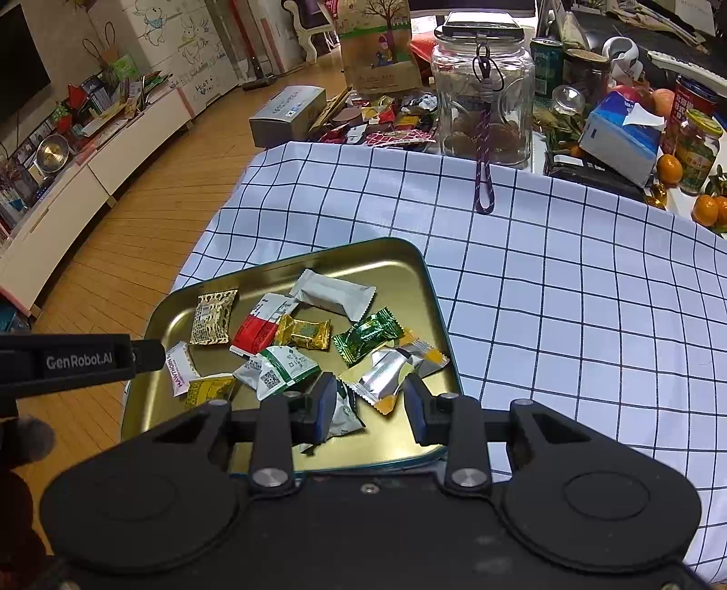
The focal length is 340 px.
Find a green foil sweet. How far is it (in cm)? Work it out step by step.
Position in the image: (377, 328)
Edge pixels: (339, 352), (395, 319)
Size in pixels = √((395 - 339)² + (352 - 319)²) = 65 px
Real size ≈ 5.6 cm
Distance from the camera = focal length × real size / size in pixels = 340 × 5.6 / 65 = 29.3 cm
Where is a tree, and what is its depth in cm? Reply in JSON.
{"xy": [387, 9], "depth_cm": 41.4}
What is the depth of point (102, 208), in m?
1.35
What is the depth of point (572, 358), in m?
0.25
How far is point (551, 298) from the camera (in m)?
0.28
